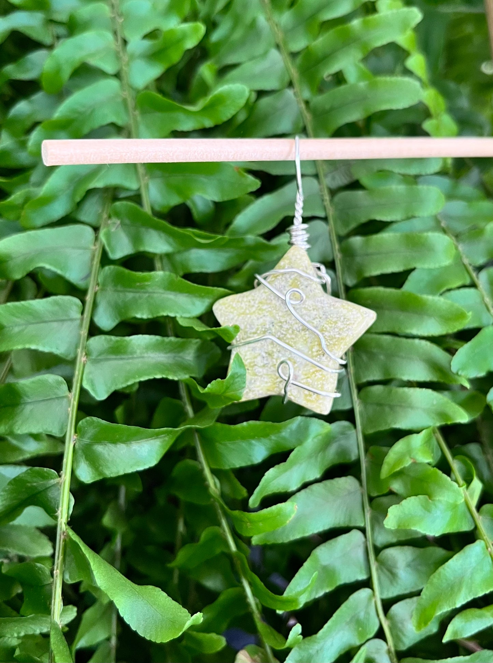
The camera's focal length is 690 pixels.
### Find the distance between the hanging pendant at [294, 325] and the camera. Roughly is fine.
132 mm

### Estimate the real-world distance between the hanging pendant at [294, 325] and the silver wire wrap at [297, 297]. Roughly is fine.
6 mm

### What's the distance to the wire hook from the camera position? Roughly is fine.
136 mm

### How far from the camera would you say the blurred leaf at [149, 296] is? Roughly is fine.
130 mm

